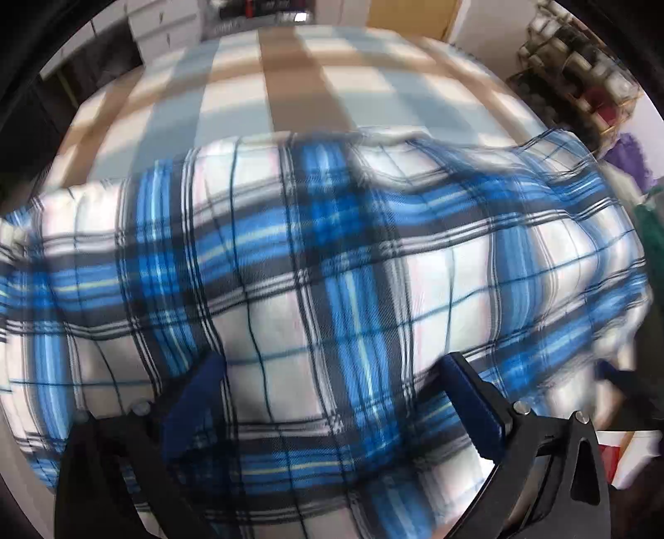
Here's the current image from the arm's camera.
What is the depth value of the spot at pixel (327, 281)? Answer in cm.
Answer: 8 centimetres
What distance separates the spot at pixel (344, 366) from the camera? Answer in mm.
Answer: 83 millimetres
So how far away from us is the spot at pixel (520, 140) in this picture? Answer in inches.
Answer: 7 inches
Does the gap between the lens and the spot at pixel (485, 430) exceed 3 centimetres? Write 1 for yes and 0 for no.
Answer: 1
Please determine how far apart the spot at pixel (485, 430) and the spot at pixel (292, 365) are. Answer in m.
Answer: 0.07 metres
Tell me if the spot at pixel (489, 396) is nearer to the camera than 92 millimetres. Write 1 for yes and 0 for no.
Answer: 1
